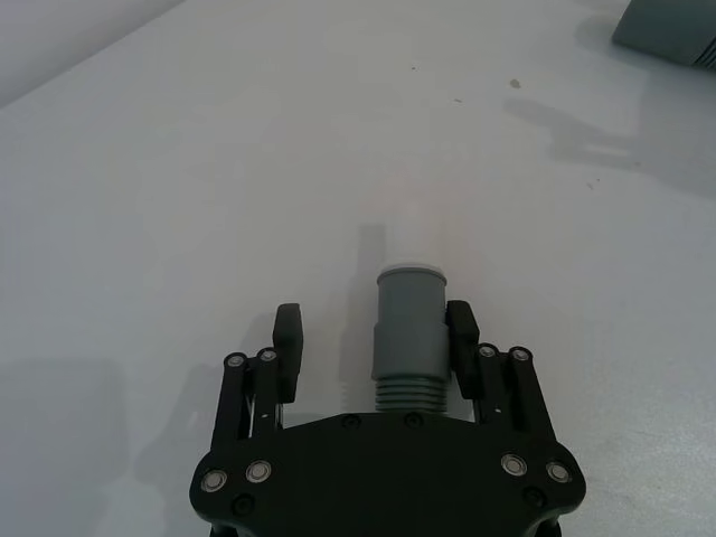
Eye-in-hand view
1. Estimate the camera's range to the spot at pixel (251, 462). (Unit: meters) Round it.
Depth: 0.11 m.
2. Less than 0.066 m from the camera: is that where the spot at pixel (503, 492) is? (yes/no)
No
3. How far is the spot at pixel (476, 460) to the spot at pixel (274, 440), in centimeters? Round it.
Looks like 5 cm.
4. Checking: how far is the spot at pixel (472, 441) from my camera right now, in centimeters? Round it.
That's 11 cm.
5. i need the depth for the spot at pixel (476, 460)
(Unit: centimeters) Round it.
About 11 cm.
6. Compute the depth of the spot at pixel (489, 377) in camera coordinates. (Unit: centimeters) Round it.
14 cm, roughly.
